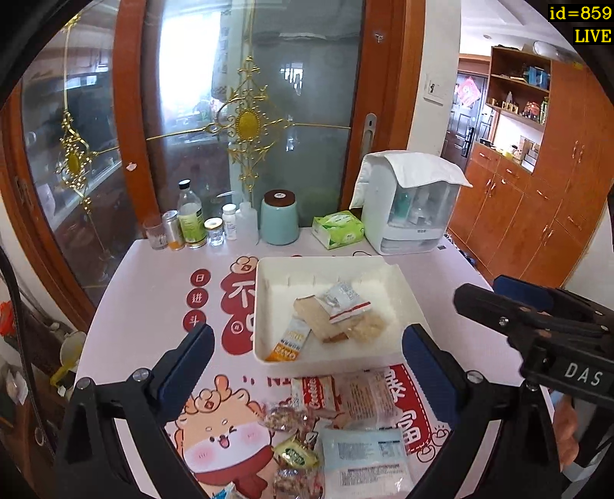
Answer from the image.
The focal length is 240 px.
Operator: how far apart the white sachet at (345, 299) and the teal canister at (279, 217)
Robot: 28.0 cm
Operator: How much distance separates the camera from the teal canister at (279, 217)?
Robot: 60.6 cm
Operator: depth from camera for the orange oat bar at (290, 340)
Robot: 41.9 cm
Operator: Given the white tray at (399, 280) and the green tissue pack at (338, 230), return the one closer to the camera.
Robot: the white tray
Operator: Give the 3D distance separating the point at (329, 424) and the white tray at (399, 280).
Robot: 32.6 cm
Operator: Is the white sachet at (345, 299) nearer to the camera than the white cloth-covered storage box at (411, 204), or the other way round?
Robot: the white sachet
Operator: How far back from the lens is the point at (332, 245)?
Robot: 65.5 cm
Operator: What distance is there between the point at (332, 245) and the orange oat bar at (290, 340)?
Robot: 31.8 cm
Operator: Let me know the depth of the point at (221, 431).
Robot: 29.0 cm
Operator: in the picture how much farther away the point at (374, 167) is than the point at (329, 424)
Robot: 28.3 cm
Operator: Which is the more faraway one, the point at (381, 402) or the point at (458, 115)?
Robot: the point at (458, 115)
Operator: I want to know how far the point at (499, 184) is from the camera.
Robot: 140.0 cm
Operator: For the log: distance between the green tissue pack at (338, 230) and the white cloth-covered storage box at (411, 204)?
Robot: 21.6 cm
